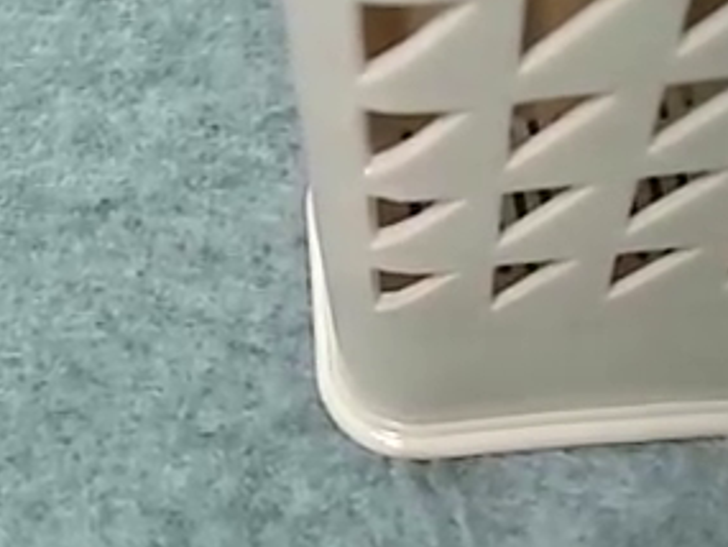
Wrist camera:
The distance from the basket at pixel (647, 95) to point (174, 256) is 4.4in.
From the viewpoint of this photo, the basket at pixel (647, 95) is 4.9in away.
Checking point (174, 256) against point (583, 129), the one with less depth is point (583, 129).
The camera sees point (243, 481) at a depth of 7.4in.
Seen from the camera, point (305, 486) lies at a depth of 7.4in.
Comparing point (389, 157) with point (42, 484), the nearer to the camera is point (389, 157).
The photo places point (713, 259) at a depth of 5.9in.
